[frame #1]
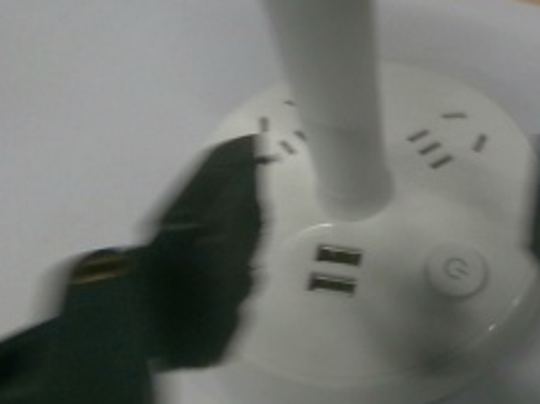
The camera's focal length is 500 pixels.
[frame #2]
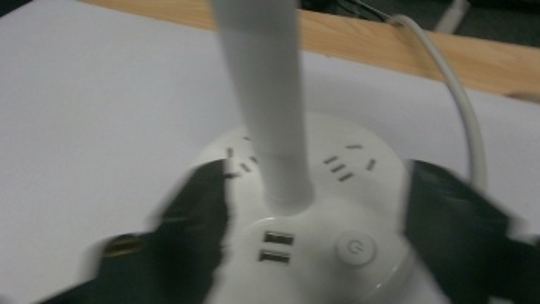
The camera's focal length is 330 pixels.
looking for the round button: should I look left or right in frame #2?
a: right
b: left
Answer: a: right
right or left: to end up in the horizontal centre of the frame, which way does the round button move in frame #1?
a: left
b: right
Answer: a: left
